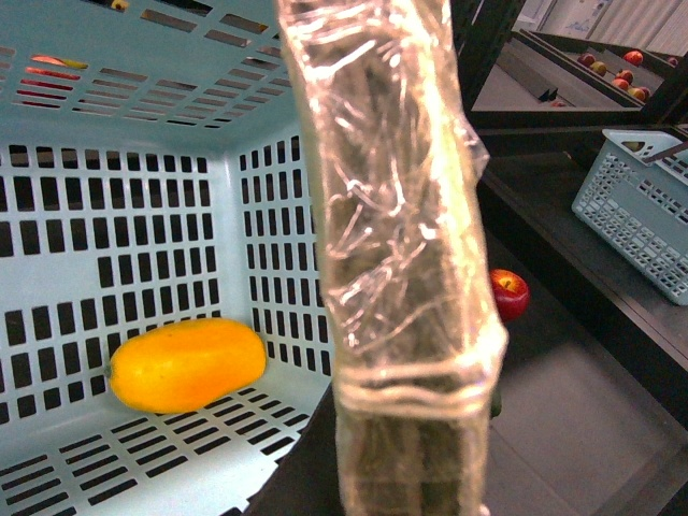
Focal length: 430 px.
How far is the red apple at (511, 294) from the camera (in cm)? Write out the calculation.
True size ~ 8.2 cm
Edges: (506, 269), (517, 318)
Apparent size = sqrt((517 - 506)**2 + (318 - 269)**2) = 50 px
Depth = focal length * true size / apparent size = 430 * 8.2 / 50 = 70.5 cm
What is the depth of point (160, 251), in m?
0.324
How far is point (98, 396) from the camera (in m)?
0.304
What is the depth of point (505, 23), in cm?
91.8
